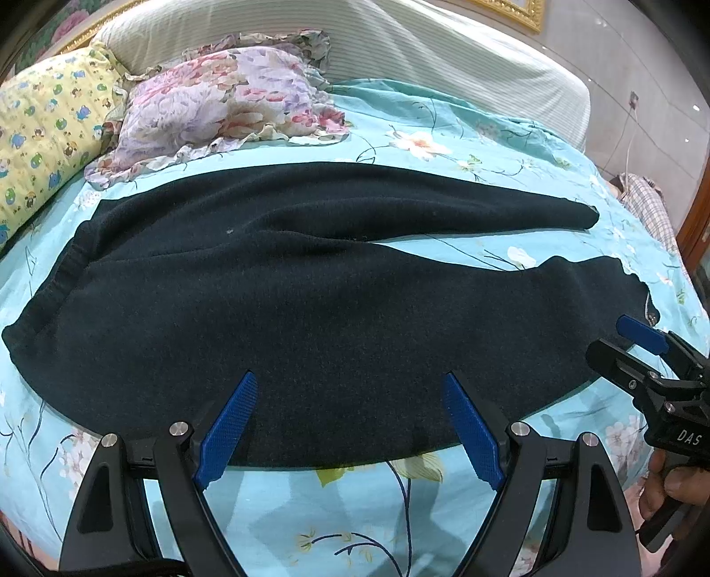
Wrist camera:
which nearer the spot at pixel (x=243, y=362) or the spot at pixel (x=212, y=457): The spot at pixel (x=212, y=457)
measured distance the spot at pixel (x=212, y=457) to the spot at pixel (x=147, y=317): 142 mm
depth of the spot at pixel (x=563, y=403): 143 mm
